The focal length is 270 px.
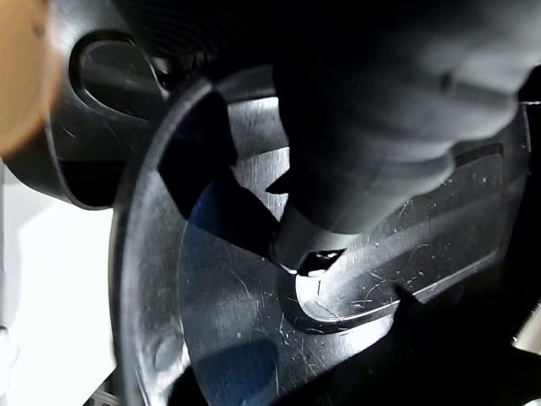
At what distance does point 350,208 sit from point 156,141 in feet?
0.191

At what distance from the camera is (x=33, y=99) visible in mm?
139

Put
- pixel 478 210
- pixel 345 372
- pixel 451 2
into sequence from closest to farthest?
1. pixel 451 2
2. pixel 345 372
3. pixel 478 210

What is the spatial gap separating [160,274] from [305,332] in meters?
0.081

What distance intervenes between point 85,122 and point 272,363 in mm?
153

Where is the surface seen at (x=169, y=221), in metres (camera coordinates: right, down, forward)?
(-0.034, 0.006, 0.090)

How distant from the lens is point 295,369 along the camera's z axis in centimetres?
13.0

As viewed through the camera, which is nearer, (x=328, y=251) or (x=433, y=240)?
(x=328, y=251)

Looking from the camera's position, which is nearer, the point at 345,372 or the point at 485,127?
the point at 485,127

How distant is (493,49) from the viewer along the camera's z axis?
4.2cm

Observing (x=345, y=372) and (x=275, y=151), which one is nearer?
(x=275, y=151)

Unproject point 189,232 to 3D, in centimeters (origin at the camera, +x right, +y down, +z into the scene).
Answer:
(-3.0, 1.1, 9.8)

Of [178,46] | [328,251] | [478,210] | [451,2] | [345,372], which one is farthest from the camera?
[478,210]

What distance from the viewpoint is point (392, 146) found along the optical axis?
0.176ft

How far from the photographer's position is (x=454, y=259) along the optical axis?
18.5 cm

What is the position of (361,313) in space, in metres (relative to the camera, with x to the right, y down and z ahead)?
(0.053, 0.064, 0.149)

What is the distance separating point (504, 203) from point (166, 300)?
10.72 inches

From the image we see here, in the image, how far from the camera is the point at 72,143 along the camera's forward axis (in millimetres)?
133

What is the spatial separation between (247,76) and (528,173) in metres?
0.287

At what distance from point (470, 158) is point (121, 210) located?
22.3 cm

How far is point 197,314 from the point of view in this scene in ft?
0.333

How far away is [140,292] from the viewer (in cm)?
8.4

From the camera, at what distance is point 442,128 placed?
0.169 ft
